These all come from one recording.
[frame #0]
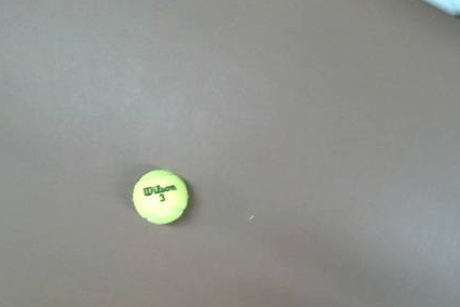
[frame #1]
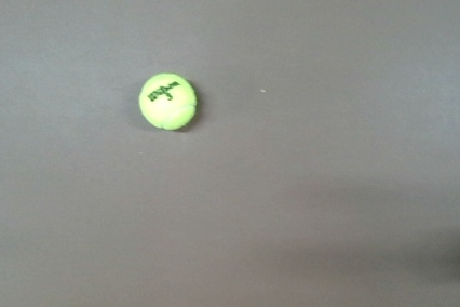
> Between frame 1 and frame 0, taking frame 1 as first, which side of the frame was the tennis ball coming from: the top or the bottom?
The top.
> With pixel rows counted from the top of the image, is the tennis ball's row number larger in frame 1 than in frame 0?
No.
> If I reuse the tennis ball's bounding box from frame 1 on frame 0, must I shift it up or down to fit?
Down.
